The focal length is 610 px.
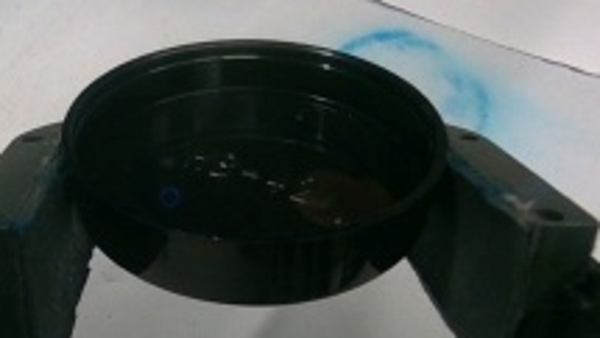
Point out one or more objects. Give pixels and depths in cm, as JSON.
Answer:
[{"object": "round black lid", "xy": [255, 169], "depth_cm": 9.5}]

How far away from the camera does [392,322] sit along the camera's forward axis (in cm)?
14.2

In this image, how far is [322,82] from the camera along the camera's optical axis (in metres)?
0.098

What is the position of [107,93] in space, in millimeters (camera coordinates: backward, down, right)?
(-87, -11, -28)

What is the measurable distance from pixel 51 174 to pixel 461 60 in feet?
0.464

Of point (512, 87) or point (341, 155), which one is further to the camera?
point (512, 87)

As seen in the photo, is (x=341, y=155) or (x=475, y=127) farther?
(x=475, y=127)

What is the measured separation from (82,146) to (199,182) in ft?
0.062

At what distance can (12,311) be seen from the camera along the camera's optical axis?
64 millimetres

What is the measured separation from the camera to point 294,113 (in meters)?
0.099

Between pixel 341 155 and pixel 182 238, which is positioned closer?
pixel 182 238

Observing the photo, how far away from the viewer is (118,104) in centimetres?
8.9

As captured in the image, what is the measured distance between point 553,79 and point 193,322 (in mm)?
122

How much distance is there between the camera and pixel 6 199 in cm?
6.8

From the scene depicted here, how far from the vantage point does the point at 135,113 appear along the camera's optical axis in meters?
0.092

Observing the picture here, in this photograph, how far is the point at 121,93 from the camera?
0.292ft

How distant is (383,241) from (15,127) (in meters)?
0.136

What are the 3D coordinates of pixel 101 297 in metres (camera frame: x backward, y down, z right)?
(-0.142, 0.032, -0.049)
